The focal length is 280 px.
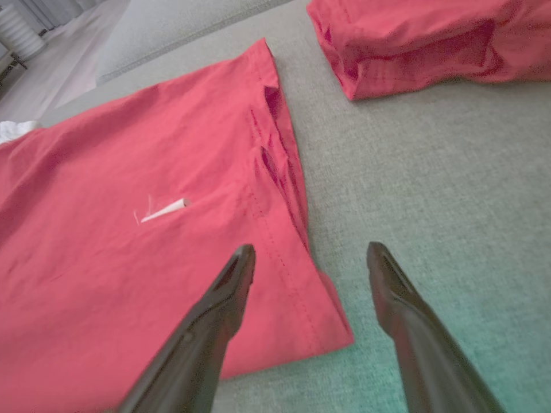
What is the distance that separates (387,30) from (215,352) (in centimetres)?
16.9

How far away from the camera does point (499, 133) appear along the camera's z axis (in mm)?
133

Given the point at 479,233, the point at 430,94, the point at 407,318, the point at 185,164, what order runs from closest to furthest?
the point at 407,318, the point at 479,233, the point at 430,94, the point at 185,164

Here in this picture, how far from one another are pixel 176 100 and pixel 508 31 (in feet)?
0.727

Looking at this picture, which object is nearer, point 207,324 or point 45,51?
point 207,324

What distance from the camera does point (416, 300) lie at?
0.071 metres

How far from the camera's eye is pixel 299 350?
107mm

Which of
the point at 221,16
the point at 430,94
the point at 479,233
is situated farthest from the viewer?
the point at 221,16

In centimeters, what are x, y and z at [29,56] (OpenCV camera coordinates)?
(-214.2, -130.9, 269.5)

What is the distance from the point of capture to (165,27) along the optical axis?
1.712ft

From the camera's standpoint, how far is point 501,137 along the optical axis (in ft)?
0.432

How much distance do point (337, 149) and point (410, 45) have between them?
0.219 ft

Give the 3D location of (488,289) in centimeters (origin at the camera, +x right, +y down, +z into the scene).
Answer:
(8.2, 3.2, 9.8)

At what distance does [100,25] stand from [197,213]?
303.4 cm

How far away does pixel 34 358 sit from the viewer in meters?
0.152

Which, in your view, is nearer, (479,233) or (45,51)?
(479,233)

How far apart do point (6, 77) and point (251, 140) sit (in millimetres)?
3513

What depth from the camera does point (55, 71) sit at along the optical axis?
83.41 inches

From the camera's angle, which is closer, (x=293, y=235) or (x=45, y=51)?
(x=293, y=235)

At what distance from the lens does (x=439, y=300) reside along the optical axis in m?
0.103

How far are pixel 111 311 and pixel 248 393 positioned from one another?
84mm

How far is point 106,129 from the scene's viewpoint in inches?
9.38

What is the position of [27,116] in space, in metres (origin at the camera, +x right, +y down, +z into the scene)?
(-1.413, -0.510, 1.758)
